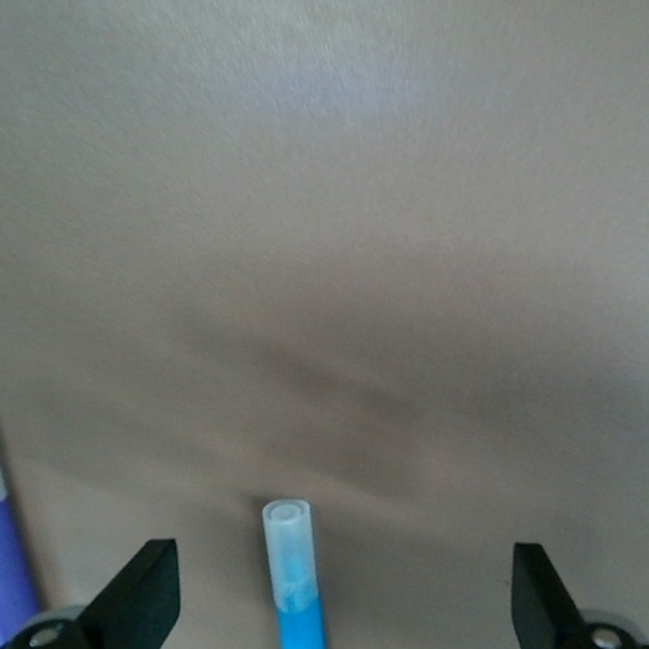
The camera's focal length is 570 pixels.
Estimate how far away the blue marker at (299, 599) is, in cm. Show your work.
True size ~ 1.5 cm
Endpoints: (275, 603), (320, 597)
Size in the image = sqrt((320 - 275)**2 + (603 - 597)**2) = 45 px
Distance from the camera = focal length * true size / size in the image = 570 * 1.5 / 45 = 19.0 cm
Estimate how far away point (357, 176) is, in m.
0.161
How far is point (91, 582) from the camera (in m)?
0.204
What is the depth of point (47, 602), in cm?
20.6
